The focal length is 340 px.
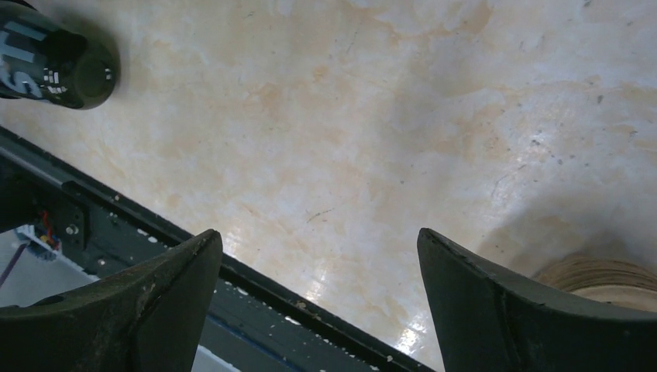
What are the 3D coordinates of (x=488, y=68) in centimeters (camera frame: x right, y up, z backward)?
(10.4, 7.8, -21.6)

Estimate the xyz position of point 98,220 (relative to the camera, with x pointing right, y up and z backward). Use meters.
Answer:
(-0.286, -0.040, -0.412)

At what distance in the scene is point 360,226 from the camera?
0.29m

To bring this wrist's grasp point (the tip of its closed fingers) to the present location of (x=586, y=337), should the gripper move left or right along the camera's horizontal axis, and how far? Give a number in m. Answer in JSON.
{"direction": "right", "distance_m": 0.046}

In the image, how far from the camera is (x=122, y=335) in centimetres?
7.6

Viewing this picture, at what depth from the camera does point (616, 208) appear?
217 millimetres

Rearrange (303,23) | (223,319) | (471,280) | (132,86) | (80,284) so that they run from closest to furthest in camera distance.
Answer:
(471,280) → (303,23) → (132,86) → (223,319) → (80,284)

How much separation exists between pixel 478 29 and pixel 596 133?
99 mm

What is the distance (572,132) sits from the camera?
0.21 metres

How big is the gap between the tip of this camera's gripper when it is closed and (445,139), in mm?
139

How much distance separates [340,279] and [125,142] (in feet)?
0.88

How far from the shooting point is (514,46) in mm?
207

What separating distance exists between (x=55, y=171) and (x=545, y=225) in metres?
0.54

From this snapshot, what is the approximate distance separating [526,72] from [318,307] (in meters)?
0.27

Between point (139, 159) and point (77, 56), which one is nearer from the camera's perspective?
point (77, 56)

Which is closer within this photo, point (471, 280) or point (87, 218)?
point (471, 280)

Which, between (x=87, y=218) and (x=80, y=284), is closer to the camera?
(x=87, y=218)

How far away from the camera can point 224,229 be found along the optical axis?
1.136 ft

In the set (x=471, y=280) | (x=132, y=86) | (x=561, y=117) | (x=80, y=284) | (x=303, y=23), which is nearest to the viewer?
(x=471, y=280)

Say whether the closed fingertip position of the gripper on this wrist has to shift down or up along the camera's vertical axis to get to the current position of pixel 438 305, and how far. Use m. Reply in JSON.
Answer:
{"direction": "down", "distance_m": 0.022}

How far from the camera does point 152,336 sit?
89 millimetres

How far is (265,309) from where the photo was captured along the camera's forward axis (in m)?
0.36

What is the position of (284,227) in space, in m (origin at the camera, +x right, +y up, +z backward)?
(-0.042, -0.037, -0.318)

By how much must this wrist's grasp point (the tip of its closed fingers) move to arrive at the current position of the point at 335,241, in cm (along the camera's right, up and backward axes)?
(1.0, -2.7, -15.4)

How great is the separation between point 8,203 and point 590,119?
1.925 feet

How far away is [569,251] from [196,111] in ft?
1.06

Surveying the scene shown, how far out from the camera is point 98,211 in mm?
408
